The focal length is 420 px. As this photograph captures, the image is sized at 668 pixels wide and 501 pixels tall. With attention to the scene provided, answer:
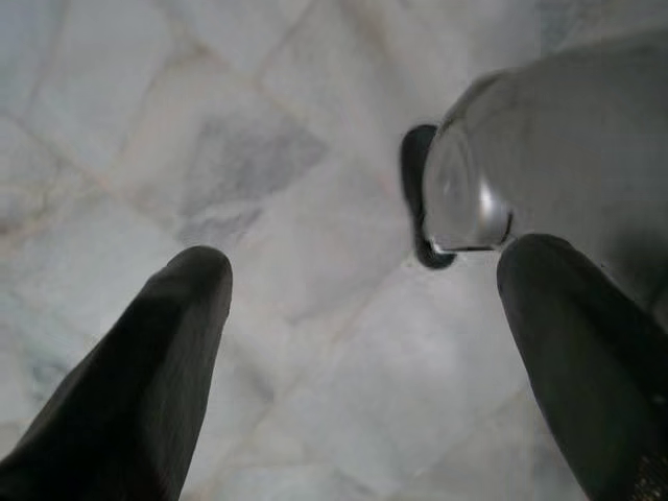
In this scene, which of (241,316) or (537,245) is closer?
(537,245)

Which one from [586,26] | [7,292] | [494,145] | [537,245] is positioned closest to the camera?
[537,245]

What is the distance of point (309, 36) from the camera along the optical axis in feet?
1.709

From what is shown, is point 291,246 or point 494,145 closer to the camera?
point 494,145

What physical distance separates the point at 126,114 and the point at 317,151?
0.855 feet

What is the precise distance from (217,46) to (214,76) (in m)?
0.037

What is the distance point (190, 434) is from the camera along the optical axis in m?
0.078

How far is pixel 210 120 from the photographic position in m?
0.551

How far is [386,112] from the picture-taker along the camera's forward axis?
1.756ft

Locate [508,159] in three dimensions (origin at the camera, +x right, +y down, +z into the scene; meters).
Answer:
(0.081, -0.043, 0.194)

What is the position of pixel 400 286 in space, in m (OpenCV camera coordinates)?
(0.093, 0.050, 0.589)

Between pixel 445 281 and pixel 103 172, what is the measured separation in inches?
19.54

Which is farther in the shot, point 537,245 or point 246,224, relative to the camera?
point 246,224

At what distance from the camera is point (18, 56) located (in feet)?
1.792

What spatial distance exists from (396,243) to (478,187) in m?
0.360

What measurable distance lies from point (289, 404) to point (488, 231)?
20.09 inches

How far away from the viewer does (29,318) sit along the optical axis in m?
0.624

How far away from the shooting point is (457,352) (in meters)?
0.606

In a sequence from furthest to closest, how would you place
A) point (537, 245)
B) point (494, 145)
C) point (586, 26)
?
point (586, 26) > point (494, 145) > point (537, 245)

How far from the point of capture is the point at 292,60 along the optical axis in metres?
0.528

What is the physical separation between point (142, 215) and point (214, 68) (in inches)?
8.78

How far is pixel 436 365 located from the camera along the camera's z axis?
2.012 feet

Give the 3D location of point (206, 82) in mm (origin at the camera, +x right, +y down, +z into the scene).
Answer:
(-167, -218, 540)
